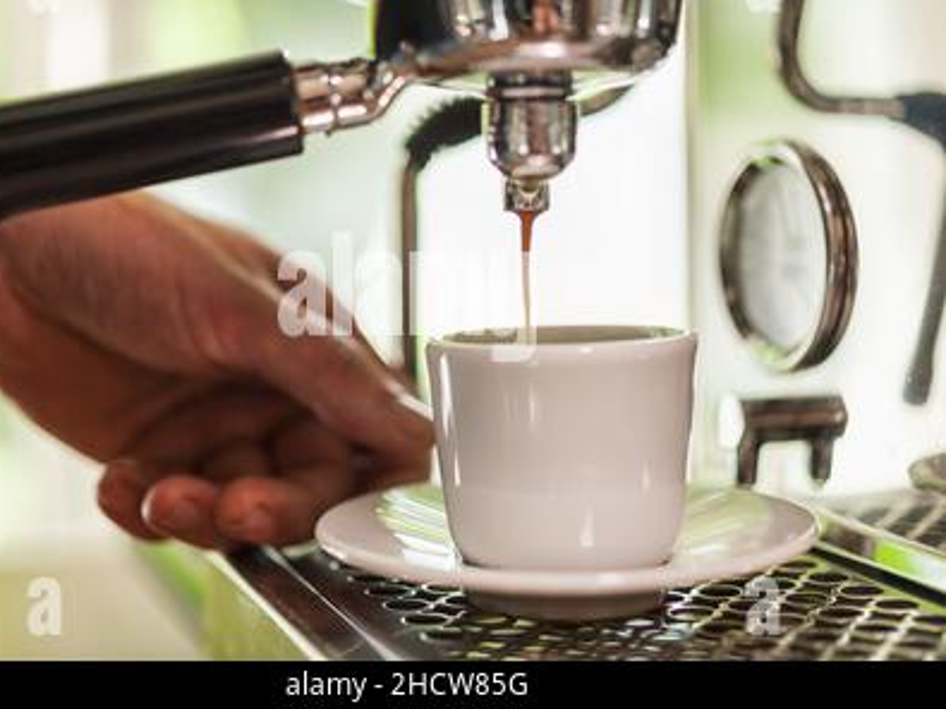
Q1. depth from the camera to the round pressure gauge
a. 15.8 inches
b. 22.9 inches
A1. b.

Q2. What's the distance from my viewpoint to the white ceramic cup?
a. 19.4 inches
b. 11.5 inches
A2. a.

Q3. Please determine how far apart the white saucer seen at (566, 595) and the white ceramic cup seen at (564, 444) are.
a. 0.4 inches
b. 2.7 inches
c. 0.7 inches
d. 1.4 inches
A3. d.

